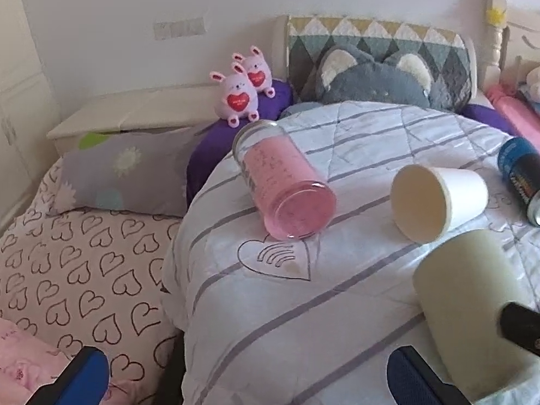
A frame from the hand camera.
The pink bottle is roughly 61 mm across.
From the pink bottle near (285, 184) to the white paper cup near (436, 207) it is 133 mm.
